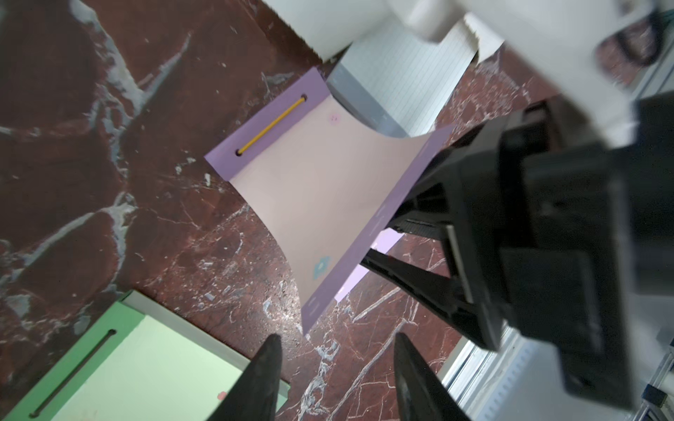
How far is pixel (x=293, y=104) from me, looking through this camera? 0.160 m.
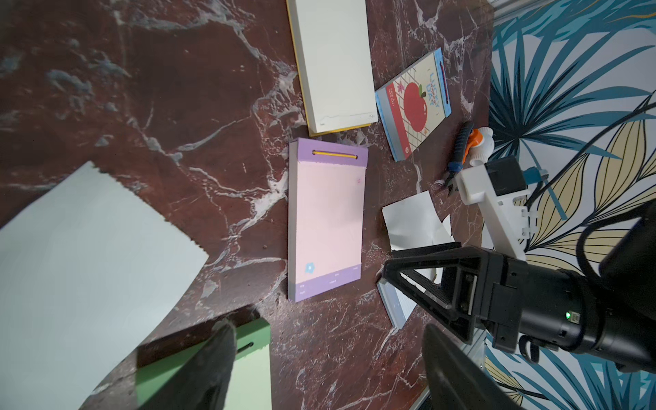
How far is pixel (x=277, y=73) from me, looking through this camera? 0.202 m.
